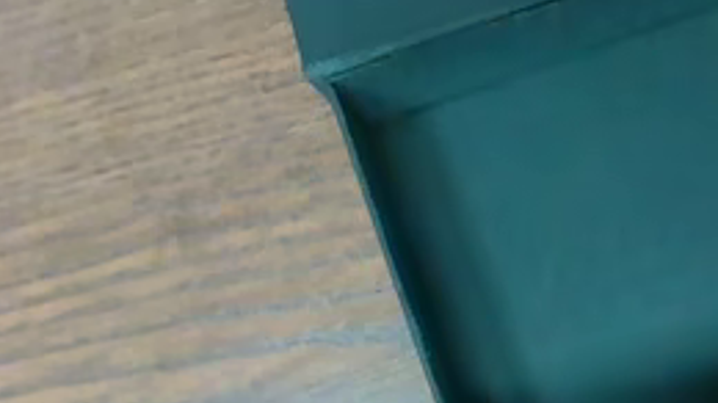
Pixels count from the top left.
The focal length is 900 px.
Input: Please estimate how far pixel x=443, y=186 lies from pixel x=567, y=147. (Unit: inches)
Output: 2.0
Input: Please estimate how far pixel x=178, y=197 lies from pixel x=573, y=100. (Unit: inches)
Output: 6.2
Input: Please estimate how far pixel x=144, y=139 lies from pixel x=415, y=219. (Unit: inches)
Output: 4.4
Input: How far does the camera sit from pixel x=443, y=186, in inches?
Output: 13.7
